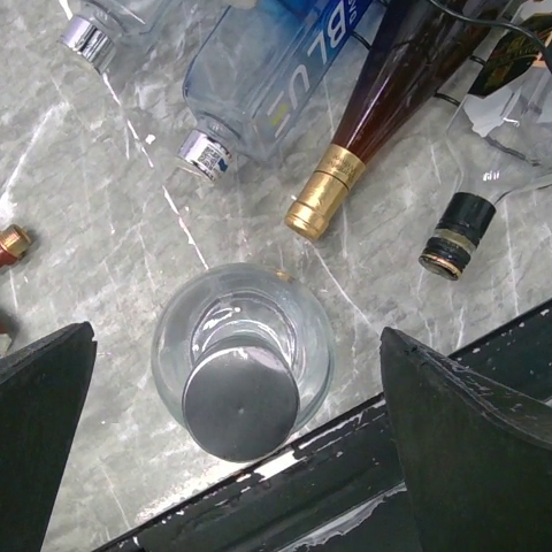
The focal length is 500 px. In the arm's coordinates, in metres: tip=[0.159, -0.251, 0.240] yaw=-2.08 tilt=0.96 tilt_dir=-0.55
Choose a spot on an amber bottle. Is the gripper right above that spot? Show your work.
Amber bottle: at (424, 43)
Where the gripper would land: (236, 337)
Error right in the picture ~ 0.124 m
Error up in the picture ~ 0.187 m
Picture right, in the arm's axes = (cos(yaw), sin(yaw)) = (cos(-2.08), sin(-2.08)) = (-0.487, -0.873)
Picture up, in the arm's axes = (-sin(yaw), cos(yaw)) = (0.873, -0.487)
Move = error right * picture right + error up * picture up = 0.124 * (-0.487, -0.873) + 0.187 * (0.873, -0.487) = (0.103, -0.199) m
New position = tip + move = (0.159, -0.251) + (0.103, -0.199) = (0.262, -0.450) m
Length of the move = sqrt(0.103**2 + (-0.199)**2) = 0.224 m
Lined up (within 0.02 m)? 0.224 >= 0.02, so no
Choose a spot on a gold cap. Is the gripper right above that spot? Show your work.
Gold cap: at (340, 167)
Where the gripper would land: (236, 337)
Error right in the picture ~ 0.071 m
Error up in the picture ~ 0.106 m
Picture right, in the arm's axes = (cos(yaw), sin(yaw)) = (cos(-2.08), sin(-2.08)) = (-0.487, -0.873)
Picture up, in the arm's axes = (-sin(yaw), cos(yaw)) = (0.873, -0.487)
Move = error right * picture right + error up * picture up = 0.071 * (-0.487, -0.873) + 0.106 * (0.873, -0.487) = (0.058, -0.114) m
New position = tip + move = (0.159, -0.251) + (0.058, -0.114) = (0.217, -0.365) m
Length of the move = sqrt(0.058**2 + (-0.114)**2) = 0.128 m
Lined up (within 0.02 m)? 0.128 >= 0.02, so no
